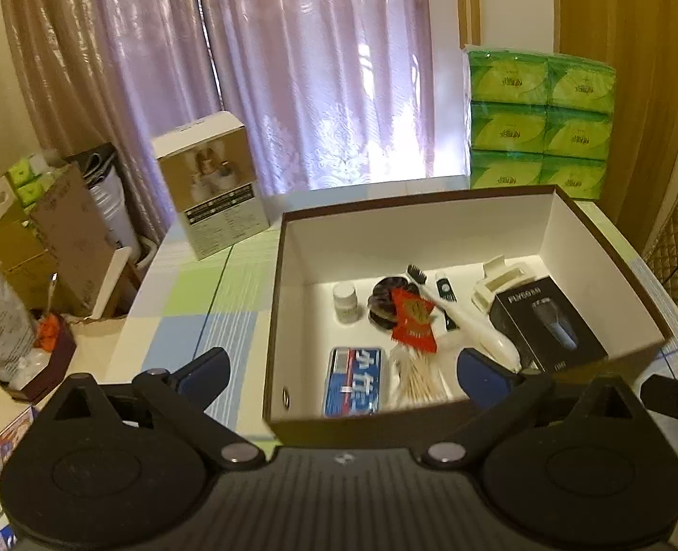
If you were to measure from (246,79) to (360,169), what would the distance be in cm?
60.8

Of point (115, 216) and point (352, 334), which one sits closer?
point (352, 334)

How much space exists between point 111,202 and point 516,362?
145.8 centimetres

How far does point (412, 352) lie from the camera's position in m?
0.34

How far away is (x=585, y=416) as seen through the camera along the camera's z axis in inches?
2.47

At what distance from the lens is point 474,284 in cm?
42.8

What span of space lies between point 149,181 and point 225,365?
1.52 m

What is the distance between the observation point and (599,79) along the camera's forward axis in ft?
1.27

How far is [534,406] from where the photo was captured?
0.242ft

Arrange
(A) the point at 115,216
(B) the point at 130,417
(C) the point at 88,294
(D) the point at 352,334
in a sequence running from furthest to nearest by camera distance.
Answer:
(A) the point at 115,216 > (C) the point at 88,294 > (D) the point at 352,334 > (B) the point at 130,417

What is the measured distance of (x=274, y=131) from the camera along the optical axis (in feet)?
4.33

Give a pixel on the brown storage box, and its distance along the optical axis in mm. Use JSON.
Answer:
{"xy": [617, 266], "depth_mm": 275}

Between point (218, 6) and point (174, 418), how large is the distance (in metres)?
1.36

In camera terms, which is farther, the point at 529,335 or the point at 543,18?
the point at 543,18

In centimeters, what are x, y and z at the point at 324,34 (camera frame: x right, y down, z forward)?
(-5.8, -88.2, 108.8)

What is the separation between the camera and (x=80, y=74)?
0.95 meters

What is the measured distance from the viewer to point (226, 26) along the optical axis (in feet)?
3.26

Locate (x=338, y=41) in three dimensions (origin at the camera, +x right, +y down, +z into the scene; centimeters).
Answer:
(-0.5, -86.6, 111.1)
